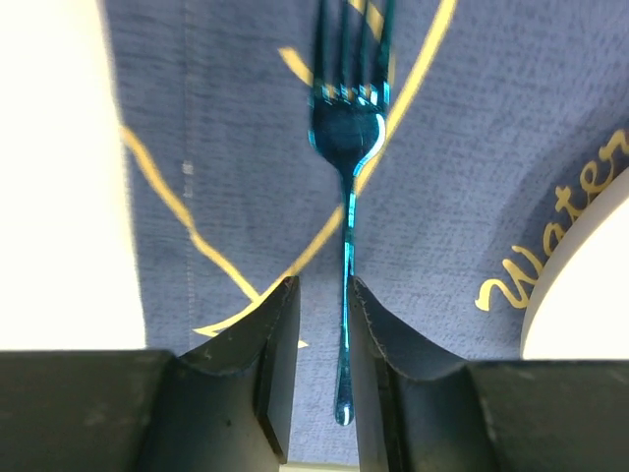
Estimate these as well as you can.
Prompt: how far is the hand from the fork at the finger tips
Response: About 61 millimetres straight-line.

